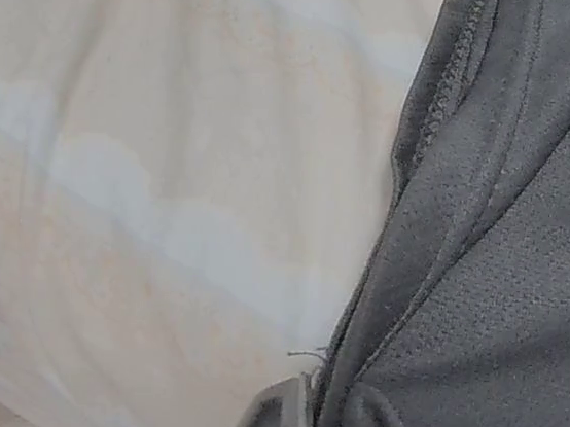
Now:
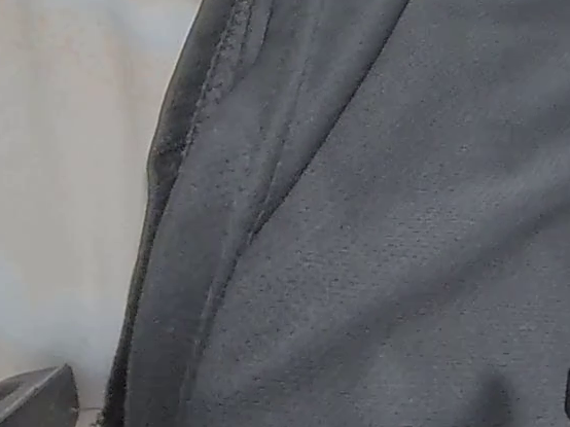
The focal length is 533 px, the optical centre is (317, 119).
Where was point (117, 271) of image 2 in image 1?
[343, 258]
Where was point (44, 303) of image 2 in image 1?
[276, 275]
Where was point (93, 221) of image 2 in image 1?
[326, 212]
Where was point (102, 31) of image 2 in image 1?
[343, 53]
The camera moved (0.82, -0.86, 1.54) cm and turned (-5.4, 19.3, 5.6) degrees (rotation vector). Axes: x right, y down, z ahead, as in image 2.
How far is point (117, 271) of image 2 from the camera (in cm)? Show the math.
Match in image 1: (343, 258)
Lens distortion: too large to triangulate
Estimated depth ≈ 9.7 cm
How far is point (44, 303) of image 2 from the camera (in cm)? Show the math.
Match in image 1: (276, 275)
Lens distortion: too large to triangulate
Estimated depth ≈ 8.9 cm
